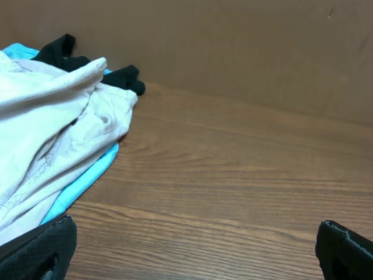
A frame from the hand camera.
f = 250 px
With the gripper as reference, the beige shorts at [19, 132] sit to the left.
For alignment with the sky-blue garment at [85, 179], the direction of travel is left.
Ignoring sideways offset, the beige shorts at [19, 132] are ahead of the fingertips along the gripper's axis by 179 mm.
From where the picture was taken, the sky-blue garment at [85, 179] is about 297 mm away.
